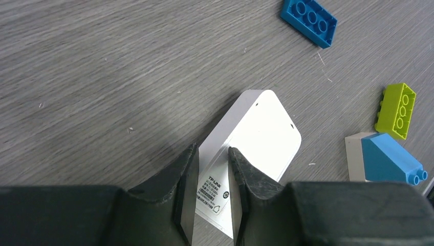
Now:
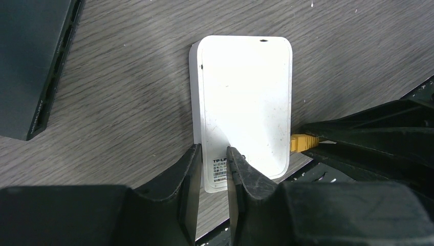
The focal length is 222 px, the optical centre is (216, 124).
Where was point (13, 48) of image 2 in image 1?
out of view
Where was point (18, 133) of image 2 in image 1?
out of view
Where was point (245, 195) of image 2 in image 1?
on the gripper
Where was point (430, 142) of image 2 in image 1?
out of view
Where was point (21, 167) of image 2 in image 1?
out of view
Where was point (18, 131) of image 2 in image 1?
out of view
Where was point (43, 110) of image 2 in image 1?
moved
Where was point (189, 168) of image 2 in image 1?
on the gripper
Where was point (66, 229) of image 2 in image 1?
on the gripper
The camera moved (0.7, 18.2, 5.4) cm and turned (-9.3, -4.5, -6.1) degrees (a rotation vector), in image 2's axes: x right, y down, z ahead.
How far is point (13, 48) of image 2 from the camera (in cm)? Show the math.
Match in image 1: out of view, so can't triangulate
Depth ≈ 9.9 cm
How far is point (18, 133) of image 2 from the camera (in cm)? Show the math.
Match in image 1: out of view, so can't triangulate
Depth ≈ 10.6 cm
